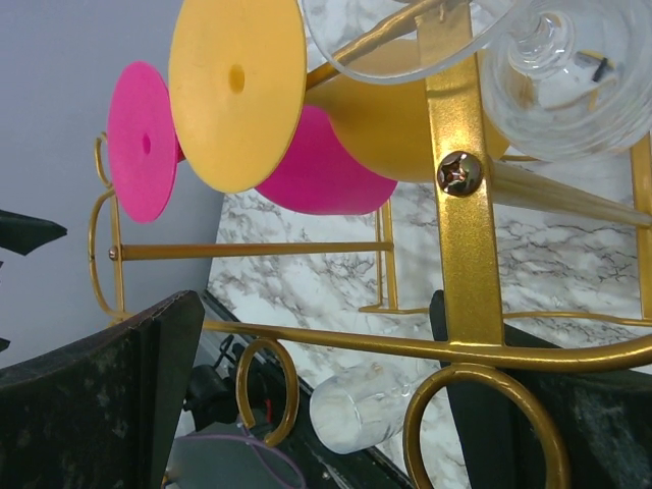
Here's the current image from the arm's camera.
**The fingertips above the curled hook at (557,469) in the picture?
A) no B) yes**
B) yes

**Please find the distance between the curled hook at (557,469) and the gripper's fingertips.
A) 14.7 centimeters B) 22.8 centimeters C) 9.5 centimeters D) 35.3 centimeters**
C) 9.5 centimeters

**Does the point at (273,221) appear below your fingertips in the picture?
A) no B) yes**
A) no

